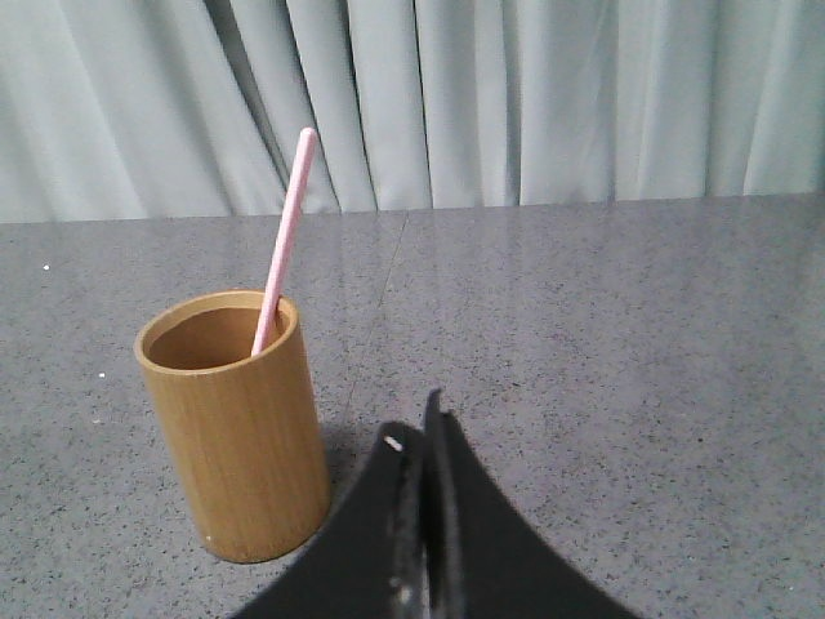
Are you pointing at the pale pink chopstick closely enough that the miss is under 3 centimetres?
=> no
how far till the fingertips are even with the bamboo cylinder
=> 16.8 centimetres
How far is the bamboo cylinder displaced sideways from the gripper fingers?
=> left 8.7 centimetres
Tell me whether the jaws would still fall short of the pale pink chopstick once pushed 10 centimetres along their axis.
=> yes
